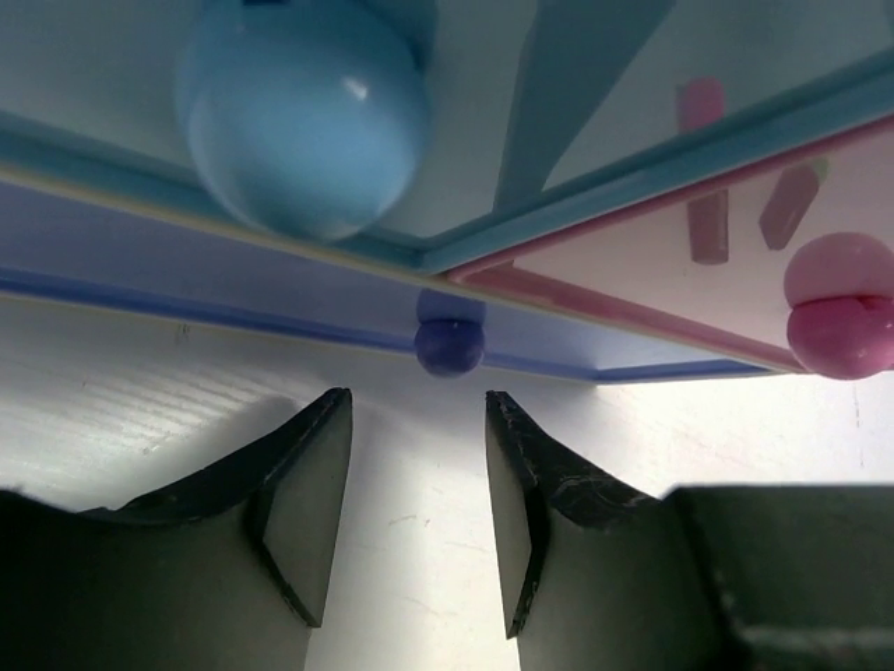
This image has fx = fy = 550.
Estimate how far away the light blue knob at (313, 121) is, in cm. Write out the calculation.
Physical span ≈ 2.1 cm
Edge pixels: (178, 121), (429, 121)
Span in the image = 429 − 178 = 251 px
Distance = focal length × physical span / span in the image = 550 × 2.1 / 251 = 4.6 cm
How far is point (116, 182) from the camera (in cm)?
6.6
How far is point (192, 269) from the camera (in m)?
0.112
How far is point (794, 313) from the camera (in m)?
0.111
